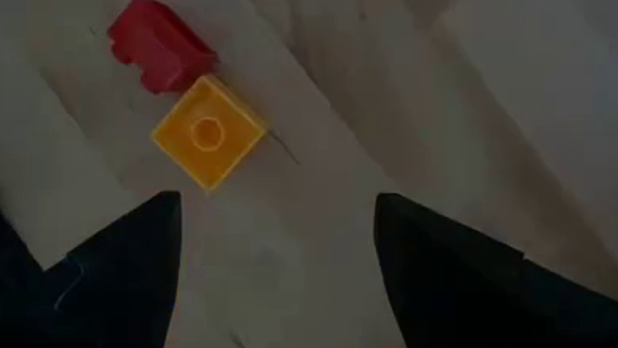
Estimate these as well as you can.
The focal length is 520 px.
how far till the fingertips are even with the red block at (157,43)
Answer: 8.6 cm.
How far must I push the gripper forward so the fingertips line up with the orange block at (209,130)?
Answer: 8.3 cm.
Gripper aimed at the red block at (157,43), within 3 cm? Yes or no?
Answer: No.
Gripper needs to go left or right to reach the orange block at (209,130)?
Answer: Left.
